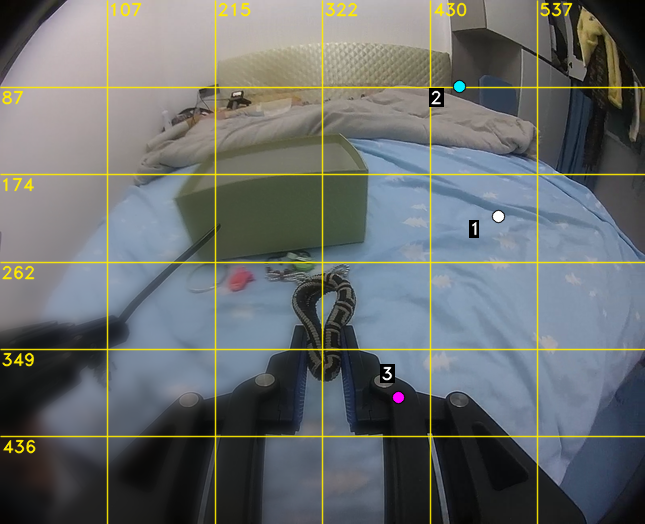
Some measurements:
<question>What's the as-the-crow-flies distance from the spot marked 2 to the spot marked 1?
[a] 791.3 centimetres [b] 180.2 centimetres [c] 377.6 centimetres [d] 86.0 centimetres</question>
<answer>b</answer>
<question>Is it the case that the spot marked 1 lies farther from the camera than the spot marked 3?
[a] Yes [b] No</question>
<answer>a</answer>
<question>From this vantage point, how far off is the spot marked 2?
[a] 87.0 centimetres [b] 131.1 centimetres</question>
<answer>b</answer>
